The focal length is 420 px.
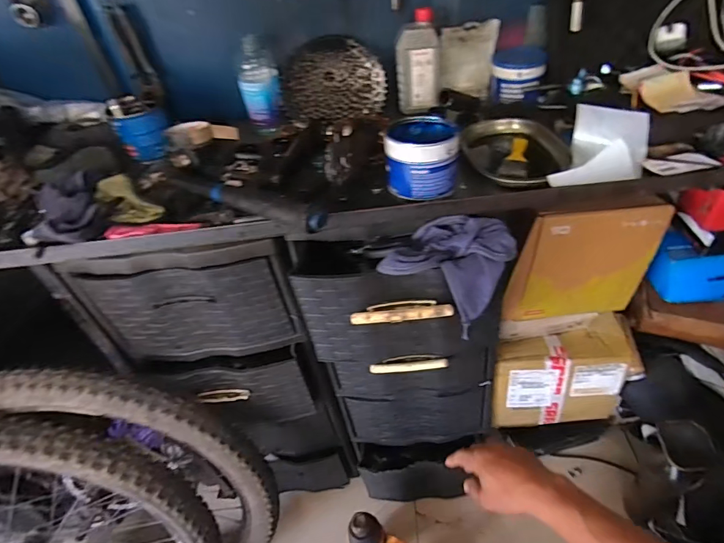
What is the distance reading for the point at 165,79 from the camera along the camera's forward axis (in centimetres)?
86.0

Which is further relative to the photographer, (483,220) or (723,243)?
(723,243)

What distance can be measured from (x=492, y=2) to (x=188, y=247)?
2.299 feet

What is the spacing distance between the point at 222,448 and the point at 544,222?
67.5 cm

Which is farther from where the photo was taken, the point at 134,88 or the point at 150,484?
the point at 134,88

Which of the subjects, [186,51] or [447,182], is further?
[186,51]

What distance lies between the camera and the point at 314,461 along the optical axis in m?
1.070

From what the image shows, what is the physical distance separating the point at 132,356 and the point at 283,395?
0.277m

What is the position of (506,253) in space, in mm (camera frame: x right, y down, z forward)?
(187, -23, 532)

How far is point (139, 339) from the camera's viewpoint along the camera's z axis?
0.777m

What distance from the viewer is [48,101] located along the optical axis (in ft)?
2.827

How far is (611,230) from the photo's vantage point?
71.3cm

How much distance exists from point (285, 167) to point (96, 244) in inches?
11.08

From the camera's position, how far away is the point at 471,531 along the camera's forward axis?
1.009 m

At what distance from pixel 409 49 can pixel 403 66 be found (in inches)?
1.26

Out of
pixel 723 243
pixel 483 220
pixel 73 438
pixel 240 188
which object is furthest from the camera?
pixel 723 243

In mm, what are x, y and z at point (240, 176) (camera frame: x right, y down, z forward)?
(-184, -146, 666)

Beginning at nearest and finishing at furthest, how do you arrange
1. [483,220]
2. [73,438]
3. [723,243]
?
[483,220] < [73,438] < [723,243]

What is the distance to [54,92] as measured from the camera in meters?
0.852

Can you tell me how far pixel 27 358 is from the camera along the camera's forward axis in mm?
931

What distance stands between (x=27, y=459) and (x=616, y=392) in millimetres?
1072

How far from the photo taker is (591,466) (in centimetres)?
106.6

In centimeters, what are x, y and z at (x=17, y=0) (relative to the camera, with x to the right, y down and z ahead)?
(-58.3, -46.1, 77.3)
